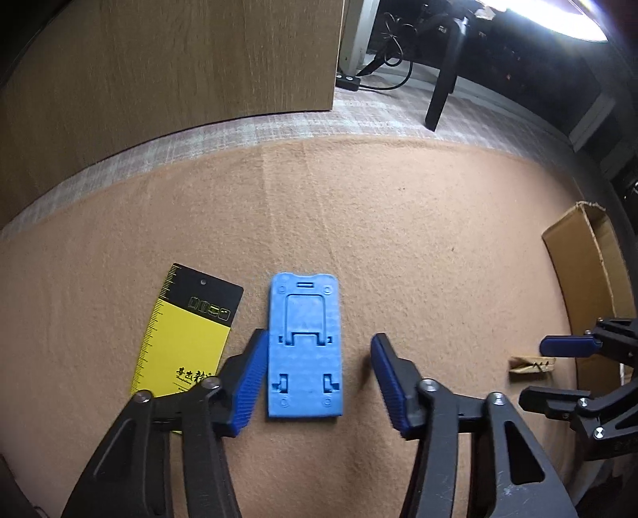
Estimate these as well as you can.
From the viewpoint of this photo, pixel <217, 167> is 16.4 cm away.
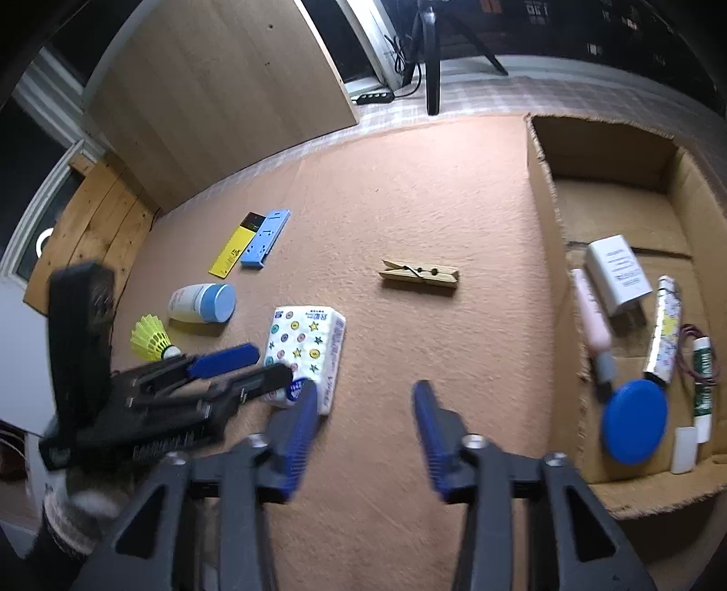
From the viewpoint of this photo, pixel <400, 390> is 18.1 cm away.
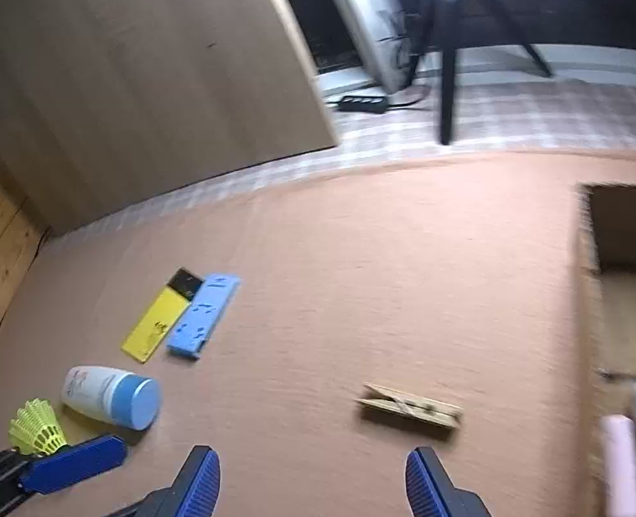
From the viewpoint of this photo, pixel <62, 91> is 43.0 cm away.
